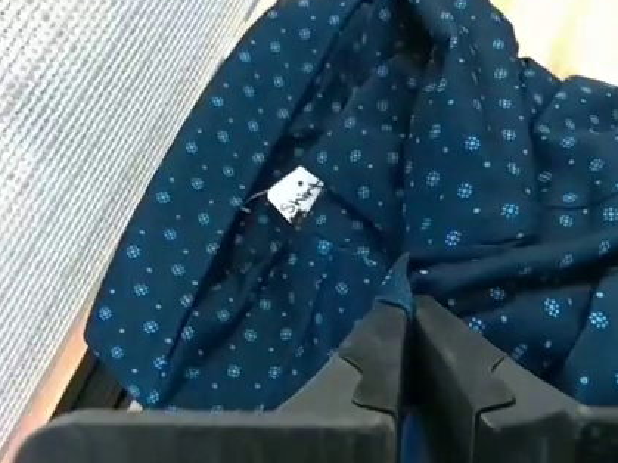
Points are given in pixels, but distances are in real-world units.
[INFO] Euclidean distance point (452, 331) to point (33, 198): 17.3 cm
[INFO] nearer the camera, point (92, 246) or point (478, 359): Point (478, 359)
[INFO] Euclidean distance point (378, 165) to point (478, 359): 13.7 cm
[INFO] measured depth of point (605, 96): 18.6 cm
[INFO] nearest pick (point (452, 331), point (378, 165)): Point (452, 331)
